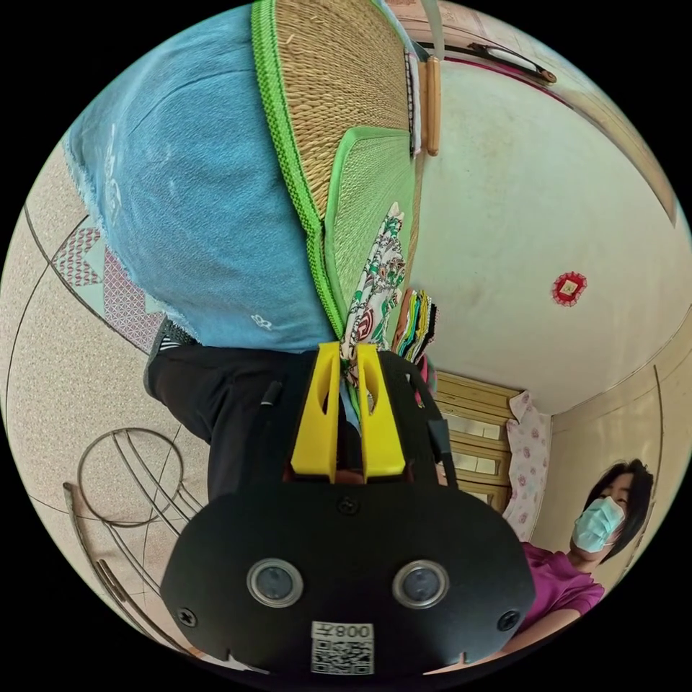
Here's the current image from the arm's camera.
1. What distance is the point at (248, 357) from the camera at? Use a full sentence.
The distance from the camera to the point at (248, 357) comes out to 0.27m.
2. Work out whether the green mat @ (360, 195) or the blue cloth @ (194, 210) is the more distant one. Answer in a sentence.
Of the green mat @ (360, 195) and the blue cloth @ (194, 210), the one farther from the camera is the green mat.
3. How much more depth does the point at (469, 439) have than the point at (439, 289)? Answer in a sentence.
Along the optical axis, the point at (469, 439) is offset behind the point at (439, 289) by 0.53m.
